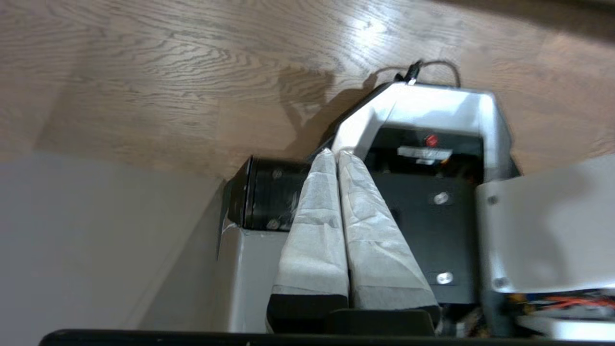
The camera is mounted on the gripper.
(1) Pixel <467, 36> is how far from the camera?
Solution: Approx. 91.6 cm.
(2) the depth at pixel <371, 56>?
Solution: Approx. 91.8 cm.
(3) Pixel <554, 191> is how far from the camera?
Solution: Approx. 32.2 cm.
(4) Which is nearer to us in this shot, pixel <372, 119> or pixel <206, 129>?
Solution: Pixel <372, 119>.
